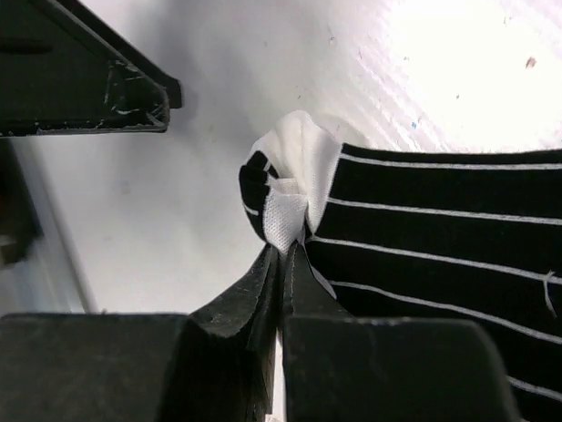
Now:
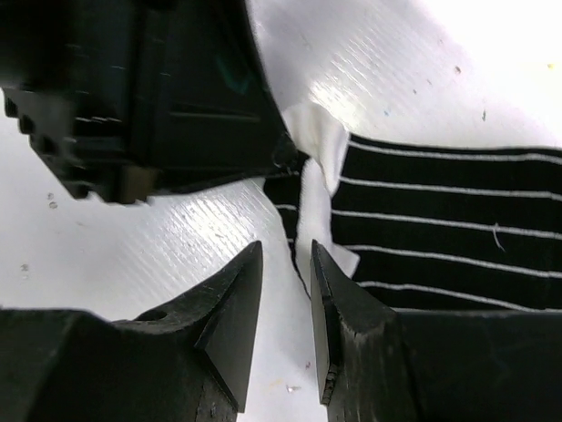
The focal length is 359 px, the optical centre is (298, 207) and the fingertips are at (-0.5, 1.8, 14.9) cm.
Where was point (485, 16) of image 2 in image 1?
out of view
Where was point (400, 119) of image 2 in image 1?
[431, 131]
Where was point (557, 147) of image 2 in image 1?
out of view
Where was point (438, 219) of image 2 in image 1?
[458, 258]
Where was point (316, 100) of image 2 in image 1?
[331, 110]
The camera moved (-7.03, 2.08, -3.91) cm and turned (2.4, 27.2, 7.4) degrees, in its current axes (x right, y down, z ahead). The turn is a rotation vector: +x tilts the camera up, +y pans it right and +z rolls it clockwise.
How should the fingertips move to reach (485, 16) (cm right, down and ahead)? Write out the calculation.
Same point in image 1: out of view, so can't triangulate
Depth by eye ≈ 17.3 cm
Right of the camera ≈ 9.2 cm
Down from the camera ≈ -9.3 cm
From the fingertips = (right, down, depth) - fingertips = (9.2, -9.3, 17.3) - (-0.5, 1.8, 14.9) = (9.7, -11.1, 2.4) cm
Between the fingers? no
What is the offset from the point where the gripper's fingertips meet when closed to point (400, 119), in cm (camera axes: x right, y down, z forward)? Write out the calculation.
Same point in image 1: (431, 131)
Lens distortion: small
Without the rotation = (431, 131) rotated by (-2.4, -27.2, -7.4) degrees = (246, 145)
Shift in x = 246 - 400 = -154 px
Pixels from centre = 246 - 298 = -52 px
Depth = (focal length × move right - pixels from centre × move ahead) / shift = (359 × (-7.03) - (-52) × (-3.91)) / (-154) = (-2523.77 - 203.32) / (-154) = -2727.09 / (-154) = 17.7 cm
Right of the camera = (x - centre x) × depth / focal length = (400 - 298) × 17.7 / 359 = 5.0 cm
Down from the camera = (y - centre y) × depth / focal length = (119 - 207) × 17.7 / 359 = -4.3 cm
From the fingertips = (right, down, depth) - fingertips = (5.0, -4.3, 17.7) - (-0.5, 1.8, 14.9) = (5.5, -6.1, 2.8) cm
Between the fingers? no
